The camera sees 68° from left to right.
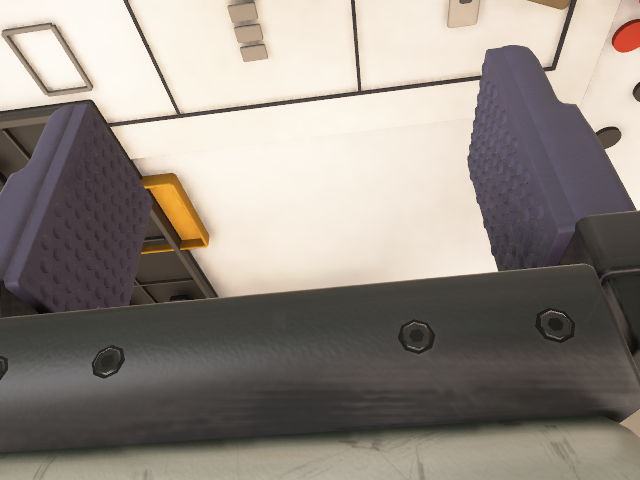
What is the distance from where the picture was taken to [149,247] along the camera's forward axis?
2.053 feet

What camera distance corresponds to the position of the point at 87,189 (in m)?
0.112

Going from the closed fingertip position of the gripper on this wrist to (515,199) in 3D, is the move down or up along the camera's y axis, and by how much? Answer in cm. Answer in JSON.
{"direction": "down", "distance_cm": 2.0}

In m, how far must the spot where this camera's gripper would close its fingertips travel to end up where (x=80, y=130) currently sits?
0.052

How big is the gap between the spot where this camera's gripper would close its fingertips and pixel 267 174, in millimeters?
413

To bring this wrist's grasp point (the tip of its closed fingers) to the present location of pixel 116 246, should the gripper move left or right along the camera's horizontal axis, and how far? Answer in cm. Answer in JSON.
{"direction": "left", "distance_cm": 4.6}

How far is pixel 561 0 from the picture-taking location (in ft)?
1.166

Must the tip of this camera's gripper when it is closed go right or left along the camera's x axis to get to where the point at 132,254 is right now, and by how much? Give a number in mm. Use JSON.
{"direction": "left", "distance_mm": 44}

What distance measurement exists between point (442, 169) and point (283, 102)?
201mm

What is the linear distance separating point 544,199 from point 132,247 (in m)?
0.103

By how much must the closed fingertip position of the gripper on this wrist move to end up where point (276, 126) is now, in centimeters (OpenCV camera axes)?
(-3.6, -8.5, 34.6)

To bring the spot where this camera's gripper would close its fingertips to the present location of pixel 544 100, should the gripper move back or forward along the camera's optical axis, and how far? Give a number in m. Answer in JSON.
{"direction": "back", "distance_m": 0.033}

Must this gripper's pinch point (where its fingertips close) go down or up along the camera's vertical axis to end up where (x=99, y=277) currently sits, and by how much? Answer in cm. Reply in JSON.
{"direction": "down", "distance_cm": 3.7}

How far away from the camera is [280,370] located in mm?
63

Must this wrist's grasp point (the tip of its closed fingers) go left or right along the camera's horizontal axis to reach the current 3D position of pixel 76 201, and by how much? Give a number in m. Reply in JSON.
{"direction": "left", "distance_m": 0.048}

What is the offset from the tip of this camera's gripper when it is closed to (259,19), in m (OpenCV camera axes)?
(-0.042, -0.150, 0.256)

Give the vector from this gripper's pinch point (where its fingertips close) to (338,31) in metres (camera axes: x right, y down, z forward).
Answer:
(0.022, -0.145, 0.266)

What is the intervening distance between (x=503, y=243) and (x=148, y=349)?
3.09 inches

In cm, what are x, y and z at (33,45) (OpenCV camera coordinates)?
(-23.9, -16.2, 39.7)

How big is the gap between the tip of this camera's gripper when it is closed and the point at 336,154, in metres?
0.392
